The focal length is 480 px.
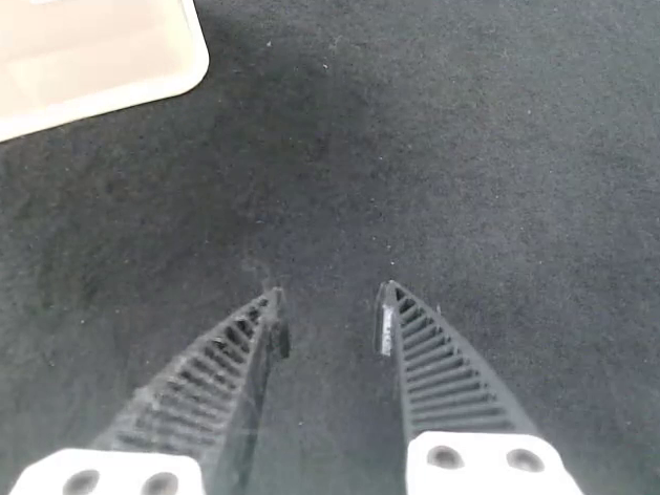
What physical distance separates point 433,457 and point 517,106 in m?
0.169

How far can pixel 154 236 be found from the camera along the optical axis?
0.189 meters

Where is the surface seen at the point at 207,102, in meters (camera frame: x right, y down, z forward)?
(-0.054, -0.064, 0.210)

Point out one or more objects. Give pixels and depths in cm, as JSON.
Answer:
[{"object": "black counter", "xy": [478, 154], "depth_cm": 20.0}]

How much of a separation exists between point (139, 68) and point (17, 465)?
15.5cm

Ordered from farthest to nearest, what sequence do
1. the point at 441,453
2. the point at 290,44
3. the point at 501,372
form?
the point at 290,44 > the point at 501,372 > the point at 441,453

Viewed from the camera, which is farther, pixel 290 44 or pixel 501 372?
pixel 290 44

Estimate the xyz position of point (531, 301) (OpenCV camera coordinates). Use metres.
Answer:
(0.074, 0.020, 0.178)

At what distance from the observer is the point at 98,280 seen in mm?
183

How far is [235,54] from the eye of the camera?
22.0 cm

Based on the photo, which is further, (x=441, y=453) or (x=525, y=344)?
(x=525, y=344)

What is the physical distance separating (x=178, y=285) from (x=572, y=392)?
146 mm

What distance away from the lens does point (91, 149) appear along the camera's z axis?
0.203m

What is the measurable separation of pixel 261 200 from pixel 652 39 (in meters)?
0.195

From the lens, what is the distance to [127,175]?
0.198 meters

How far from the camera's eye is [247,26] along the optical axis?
0.225 metres

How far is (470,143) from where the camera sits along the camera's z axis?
0.661 ft

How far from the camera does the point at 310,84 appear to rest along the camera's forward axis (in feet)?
0.699
